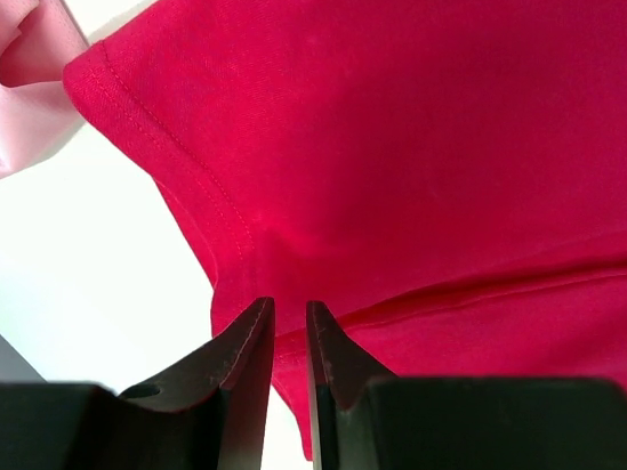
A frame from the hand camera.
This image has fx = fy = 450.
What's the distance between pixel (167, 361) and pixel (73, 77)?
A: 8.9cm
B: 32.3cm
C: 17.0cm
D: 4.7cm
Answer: C
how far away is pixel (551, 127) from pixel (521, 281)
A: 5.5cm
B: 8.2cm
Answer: A
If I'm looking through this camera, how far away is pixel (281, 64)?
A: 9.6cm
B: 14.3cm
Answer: B
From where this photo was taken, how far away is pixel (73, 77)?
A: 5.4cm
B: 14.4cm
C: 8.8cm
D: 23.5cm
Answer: B
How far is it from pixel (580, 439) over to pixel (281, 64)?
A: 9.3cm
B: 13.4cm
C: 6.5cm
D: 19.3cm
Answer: B
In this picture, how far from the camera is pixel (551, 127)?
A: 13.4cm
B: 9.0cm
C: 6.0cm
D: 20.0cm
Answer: A
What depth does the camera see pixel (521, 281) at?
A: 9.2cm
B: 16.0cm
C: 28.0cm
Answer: B
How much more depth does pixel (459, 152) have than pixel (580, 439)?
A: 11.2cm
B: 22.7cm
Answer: A
